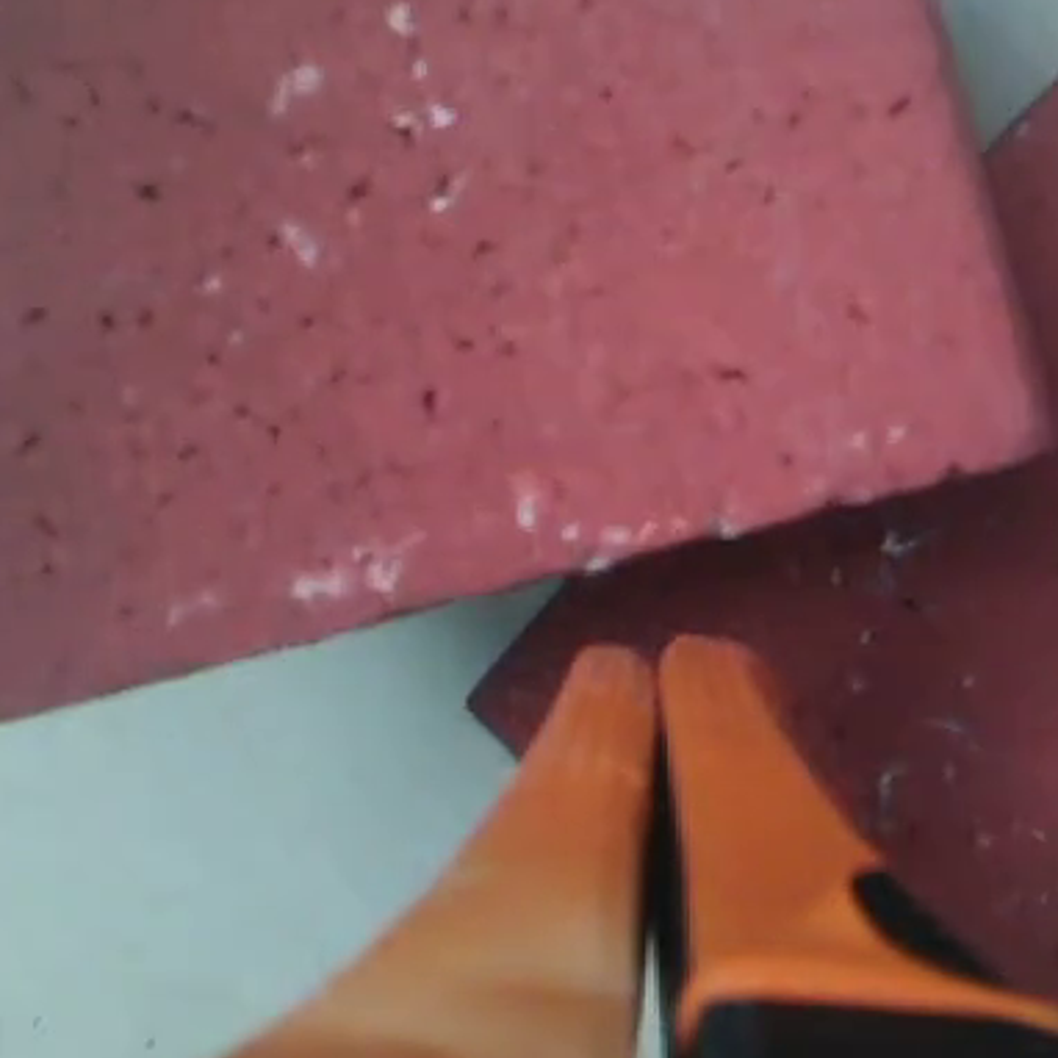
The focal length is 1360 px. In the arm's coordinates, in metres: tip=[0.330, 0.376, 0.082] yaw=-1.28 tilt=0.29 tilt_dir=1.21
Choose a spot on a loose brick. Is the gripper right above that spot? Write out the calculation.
Loose brick: pixel (342, 192)
Going straight down, the gripper lands at: (747, 587)
Offset right in the picture ≈ -0.026 m
Offset up in the picture ≈ 0.048 m
Picture right, in the arm's axes = (cos(yaw), sin(yaw)) = (cos(-1.28), sin(-1.28)) = (0.287, -0.958)
Picture up, in the arm's axes = (-sin(yaw), cos(yaw)) = (0.958, 0.287)
Move = offset right × picture right + offset up × picture up = -0.026 × (0.287, -0.958) + 0.048 × (0.958, 0.287) = (0.039, 0.039) m
Goal = tip + move = (0.330, 0.376) + (0.039, 0.039) = (0.369, 0.415) m
Length of the move = √(0.039² + 0.039²) = 0.055 m
Lined up (within 0.02 m)? 0.055 ≥ 0.02, so no
